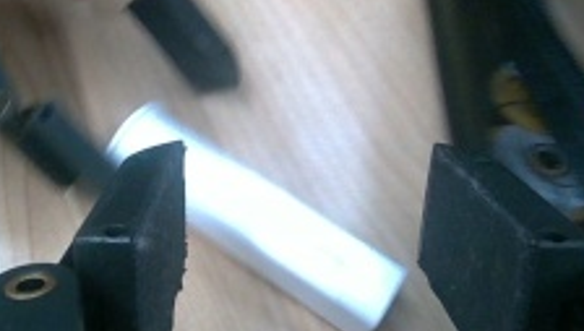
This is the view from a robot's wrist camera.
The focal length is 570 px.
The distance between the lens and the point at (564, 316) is 0.08 metres.
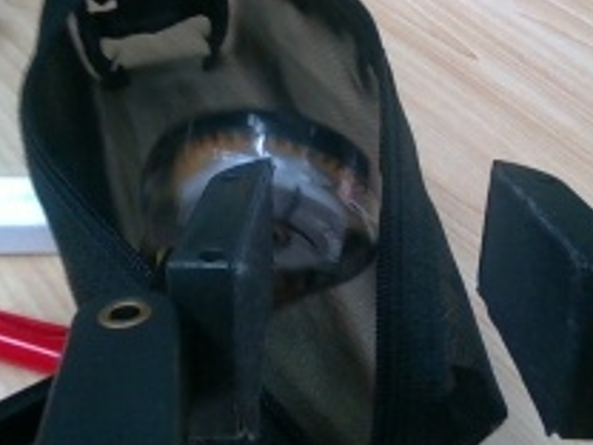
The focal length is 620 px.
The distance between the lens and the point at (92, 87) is 0.23 metres.
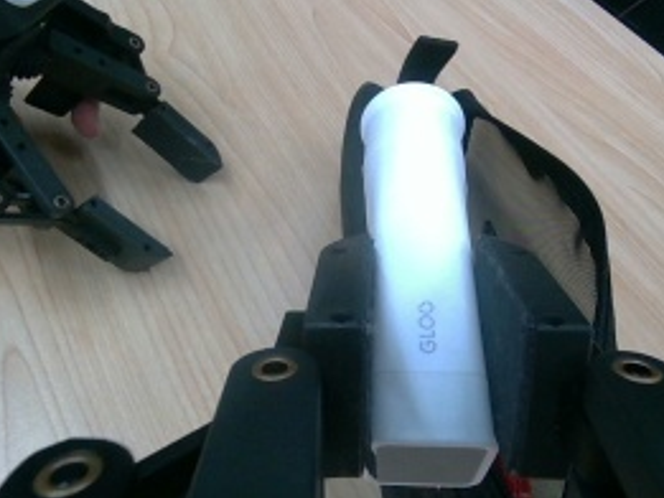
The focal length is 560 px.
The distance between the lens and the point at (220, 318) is 0.24 metres.
